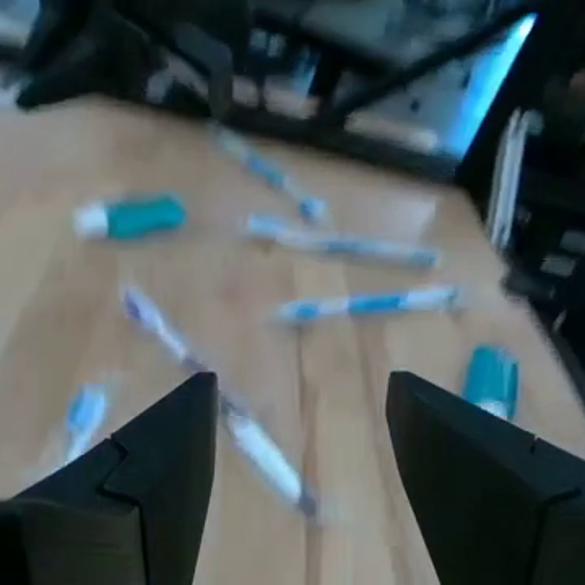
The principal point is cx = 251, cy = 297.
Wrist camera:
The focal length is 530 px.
<question>In the camera frame (x right, y up, z backward), what are the coordinates of the small blue bottle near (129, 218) if the origin is placed at the point where the gripper's fingertips meet? Use centimeters.</question>
<answer>(-10.8, 8.3, -31.2)</answer>
<question>In centimeters, what are the coordinates of the white-capped blue tube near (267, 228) in a camera-aligned frame (x right, y up, z backward) whose origin is the gripper's fingertip point?</question>
<answer>(0.4, 8.2, -36.5)</answer>
